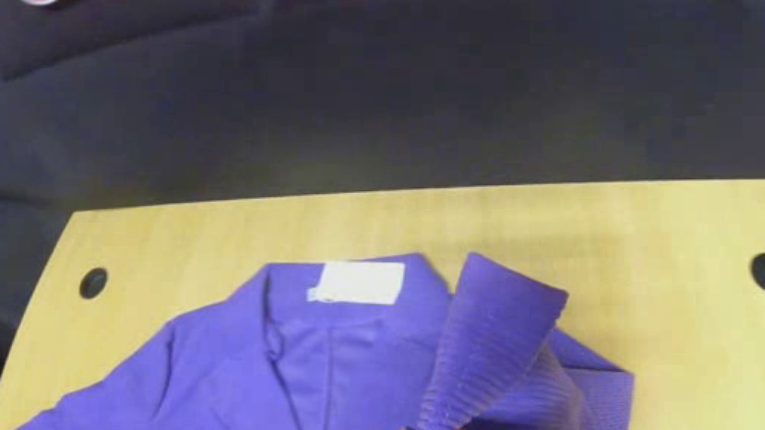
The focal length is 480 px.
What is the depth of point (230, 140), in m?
0.45
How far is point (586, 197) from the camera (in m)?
0.53
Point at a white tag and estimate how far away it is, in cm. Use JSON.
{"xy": [355, 283], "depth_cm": 48.6}
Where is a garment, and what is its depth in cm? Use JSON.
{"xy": [275, 380], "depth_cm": 42.0}
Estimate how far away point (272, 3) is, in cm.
27.3
